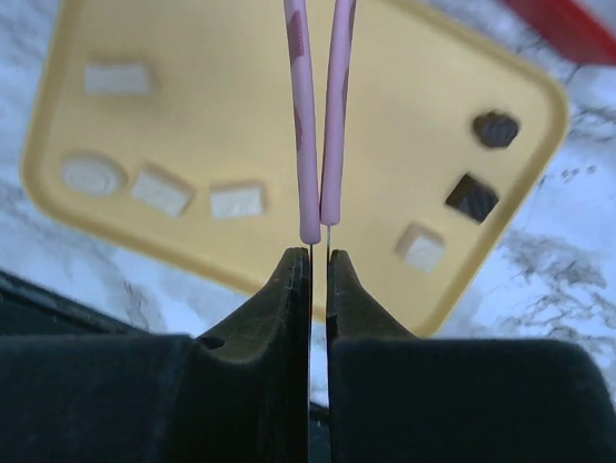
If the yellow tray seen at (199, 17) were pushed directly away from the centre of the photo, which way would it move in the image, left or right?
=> Left.
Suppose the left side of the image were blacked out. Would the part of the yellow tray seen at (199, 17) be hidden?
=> Yes.
